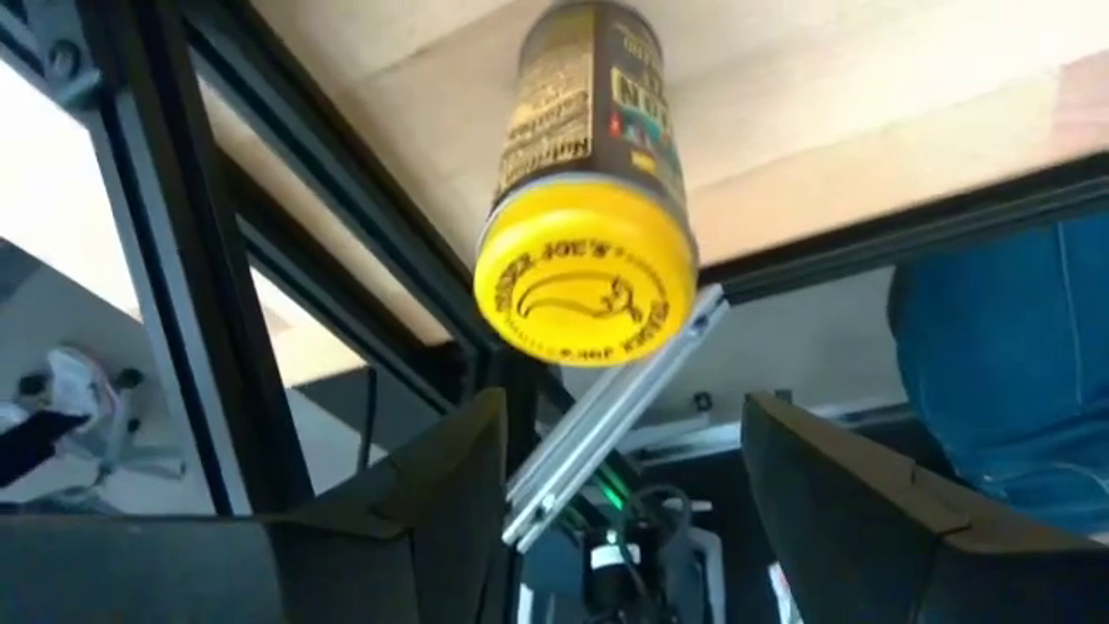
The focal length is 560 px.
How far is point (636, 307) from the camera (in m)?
0.124
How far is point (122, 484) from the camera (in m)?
2.117
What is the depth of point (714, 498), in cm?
151.1
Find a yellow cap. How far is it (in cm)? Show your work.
Location: (586, 267)
Edge pixels: (477, 266), (695, 278)
Span in the image = √((695 − 477)² + (278 − 266)²) = 218 px
True span ≈ 4.8 cm
Depth = focal length × true span ÷ span in the image = 560 × 4.8 ÷ 218 = 12.3 cm
